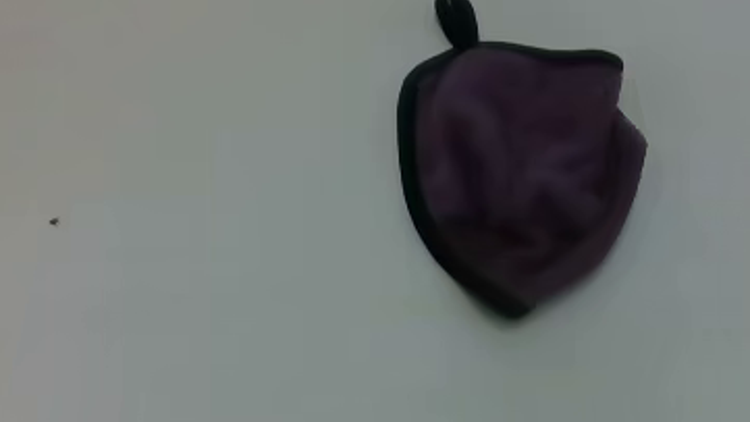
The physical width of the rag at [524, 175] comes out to 12.3cm.
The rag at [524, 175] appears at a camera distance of 58.7cm.
